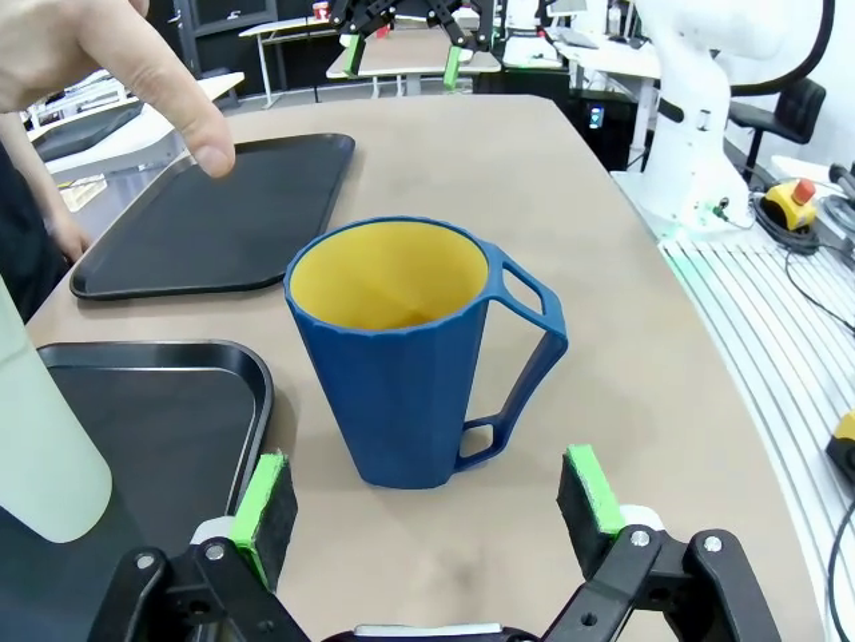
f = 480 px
If the photo were rotated 180 degrees, would the tumbler be to the right or left of the mug? Answer: right
In a mirrored copy of this image, which would be further right, the tumbler or the mug? Answer: the tumbler
